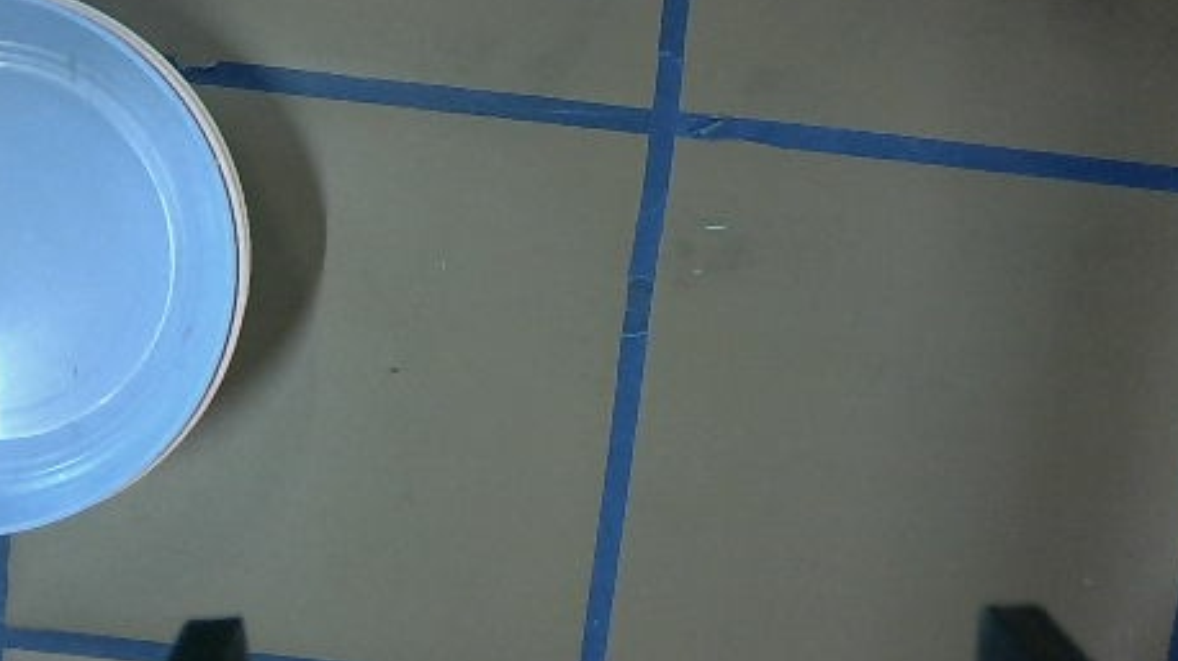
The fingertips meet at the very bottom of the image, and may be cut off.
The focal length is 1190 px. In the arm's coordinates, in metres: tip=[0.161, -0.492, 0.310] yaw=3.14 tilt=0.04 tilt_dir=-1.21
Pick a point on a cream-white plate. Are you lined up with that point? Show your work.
Cream-white plate: at (232, 266)
Going straight down, the gripper lands at: (562, 311)
Error right in the image ≈ -0.124 m
Error up in the image ≈ 0.024 m
Image right, in the arm's axes = (cos(yaw), sin(yaw)) = (cos(3.14), sin(3.14)) = (-1.000, 0.002)
Image up, in the arm's axes = (-sin(yaw), cos(yaw)) = (-0.002, -1.000)
Move = error right × image right + error up × image up = -0.124 × (-1.000, 0.002) + 0.024 × (-0.002, -1.000) = (0.124, -0.024) m
Goal = tip + move = (0.161, -0.492) + (0.124, -0.024) = (0.285, -0.516) m
Distance to move = √(0.124² + (-0.024)²) = 0.126 m
Lined up (within 0.02 m)? 0.126 ≥ 0.02, so no
